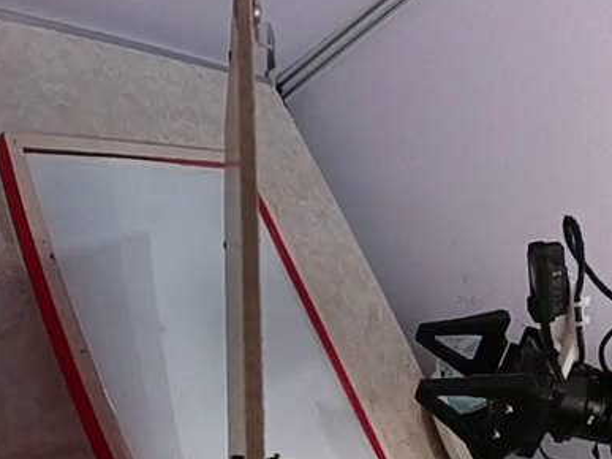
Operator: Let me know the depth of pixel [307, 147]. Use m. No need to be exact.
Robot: around 0.89 m
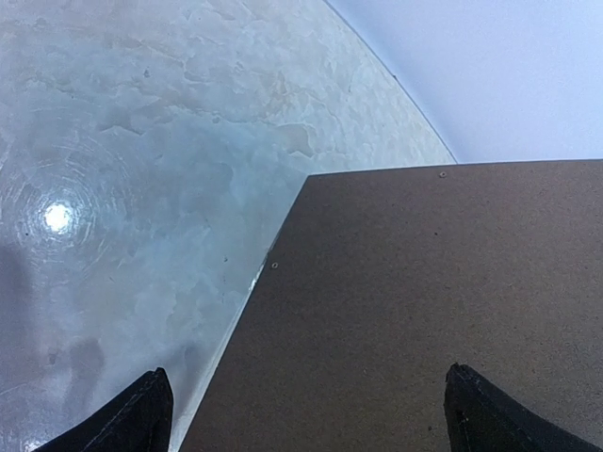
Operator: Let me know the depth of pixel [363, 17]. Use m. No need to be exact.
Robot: around 0.37 m
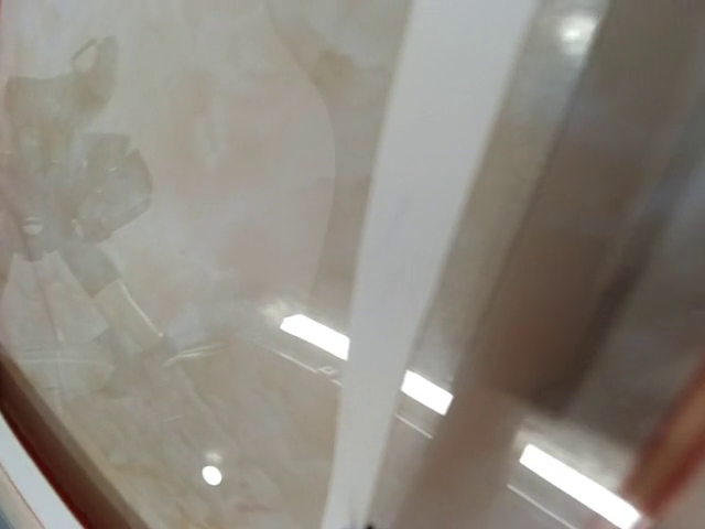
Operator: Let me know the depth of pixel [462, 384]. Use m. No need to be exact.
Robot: around 0.12 m
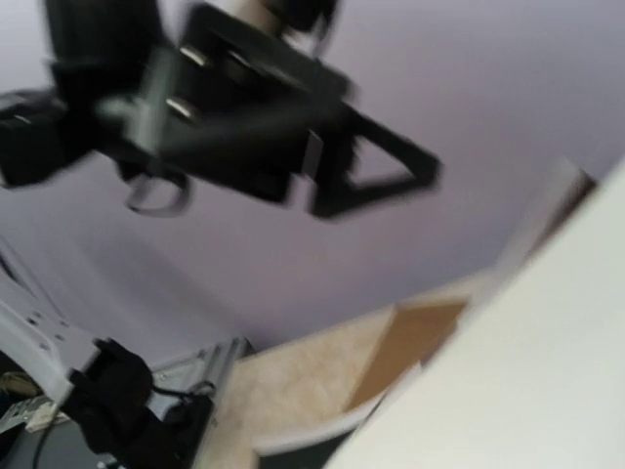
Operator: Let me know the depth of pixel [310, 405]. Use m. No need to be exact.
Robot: around 0.49 m
